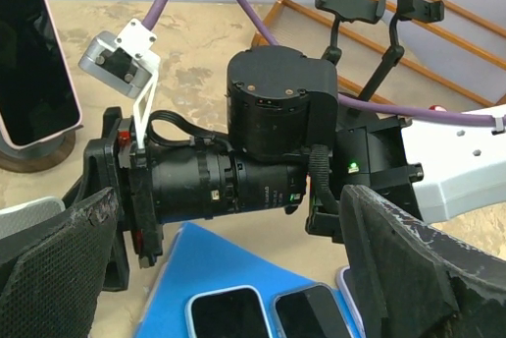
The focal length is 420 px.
Across the image, toward the phone stand at (43, 155), which way does the blue folder at (211, 265) need to go? Left or right?
=> left
Image-space vertical direction needed to move the blue folder at (211, 265) onto the phone stand at (43, 155): up or down?
=> up
